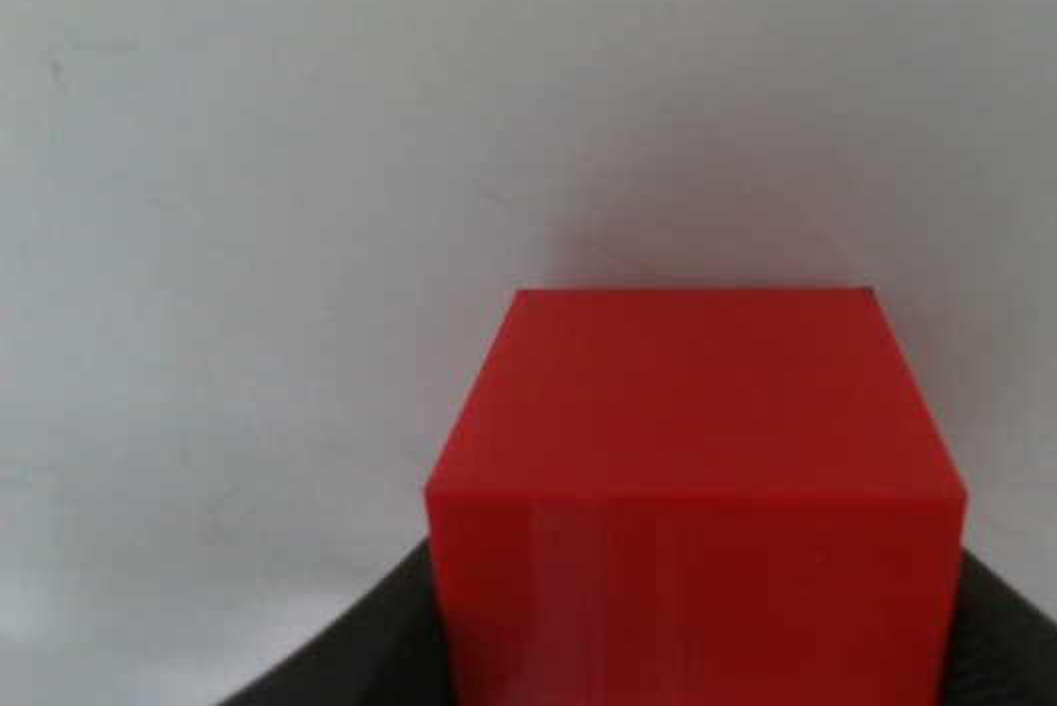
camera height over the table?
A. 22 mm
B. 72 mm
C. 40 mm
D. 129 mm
D.
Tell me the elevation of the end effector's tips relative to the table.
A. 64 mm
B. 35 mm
B.
